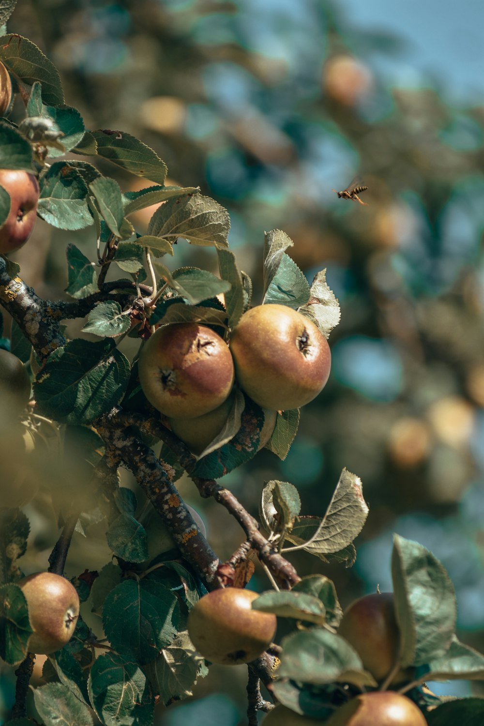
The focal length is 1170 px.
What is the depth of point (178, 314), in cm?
75.4
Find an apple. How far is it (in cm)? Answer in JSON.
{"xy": [279, 357], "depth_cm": 74.9}
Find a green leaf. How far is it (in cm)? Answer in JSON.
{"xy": [422, 602], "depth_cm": 67.1}
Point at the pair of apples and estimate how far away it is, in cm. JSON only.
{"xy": [215, 367], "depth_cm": 74.1}
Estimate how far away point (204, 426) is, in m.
0.768
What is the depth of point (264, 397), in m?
0.766
